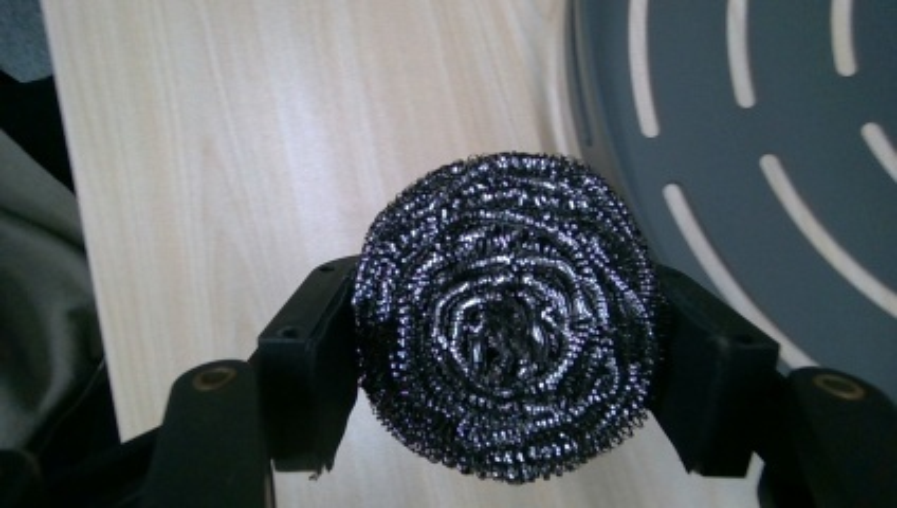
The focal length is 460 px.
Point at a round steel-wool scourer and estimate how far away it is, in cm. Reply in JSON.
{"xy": [508, 301], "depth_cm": 6.6}
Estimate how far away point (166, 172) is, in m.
0.216
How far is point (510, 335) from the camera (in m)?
0.068
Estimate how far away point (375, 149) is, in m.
0.206
